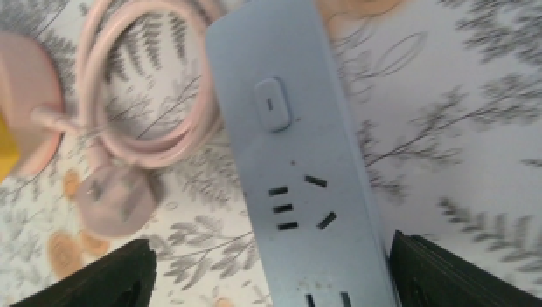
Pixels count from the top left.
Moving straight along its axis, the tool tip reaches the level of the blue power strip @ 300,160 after 1.0 cm.
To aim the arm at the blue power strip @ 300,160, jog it 0.7 cm to the right and 3.1 cm up.
